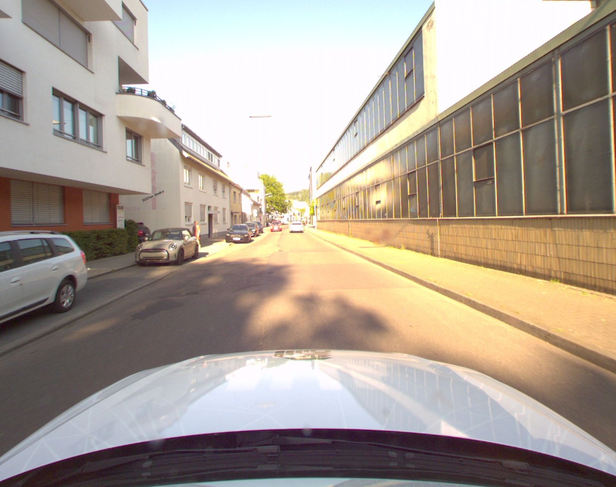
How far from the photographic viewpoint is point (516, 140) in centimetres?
795

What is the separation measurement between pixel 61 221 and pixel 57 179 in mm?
2972

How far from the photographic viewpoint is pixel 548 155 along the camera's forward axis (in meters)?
7.04

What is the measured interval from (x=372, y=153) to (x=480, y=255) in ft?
38.6

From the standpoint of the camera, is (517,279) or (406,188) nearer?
(517,279)

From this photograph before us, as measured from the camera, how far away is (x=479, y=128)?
9.28m

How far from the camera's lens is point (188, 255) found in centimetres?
1450

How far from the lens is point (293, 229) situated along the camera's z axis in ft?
141

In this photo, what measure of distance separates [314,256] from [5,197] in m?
11.3

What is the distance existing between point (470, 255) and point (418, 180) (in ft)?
15.5

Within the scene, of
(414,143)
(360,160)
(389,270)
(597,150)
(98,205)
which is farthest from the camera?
(360,160)

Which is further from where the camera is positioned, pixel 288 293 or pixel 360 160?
pixel 360 160

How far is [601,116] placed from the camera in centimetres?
591

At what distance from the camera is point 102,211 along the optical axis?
16.6m

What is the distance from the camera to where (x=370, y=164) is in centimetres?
2038

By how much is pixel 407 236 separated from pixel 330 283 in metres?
7.37

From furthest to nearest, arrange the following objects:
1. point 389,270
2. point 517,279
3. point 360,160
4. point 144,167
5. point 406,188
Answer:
point 360,160 → point 144,167 → point 406,188 → point 389,270 → point 517,279

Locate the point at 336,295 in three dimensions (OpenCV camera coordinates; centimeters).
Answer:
(58, 105, 727)

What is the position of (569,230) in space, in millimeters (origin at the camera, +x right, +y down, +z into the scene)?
(4834, -254, 6564)

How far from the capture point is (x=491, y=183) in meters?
8.96

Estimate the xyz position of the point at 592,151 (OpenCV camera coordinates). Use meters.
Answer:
(4.97, -1.60, 6.11)

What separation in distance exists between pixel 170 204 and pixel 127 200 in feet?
9.58
